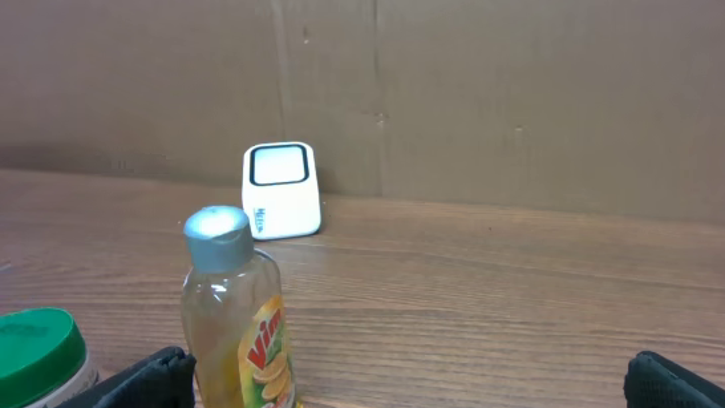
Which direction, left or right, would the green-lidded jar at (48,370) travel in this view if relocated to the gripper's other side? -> right
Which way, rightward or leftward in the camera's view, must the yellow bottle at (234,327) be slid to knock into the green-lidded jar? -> leftward
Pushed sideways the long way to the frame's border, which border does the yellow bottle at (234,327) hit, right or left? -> right
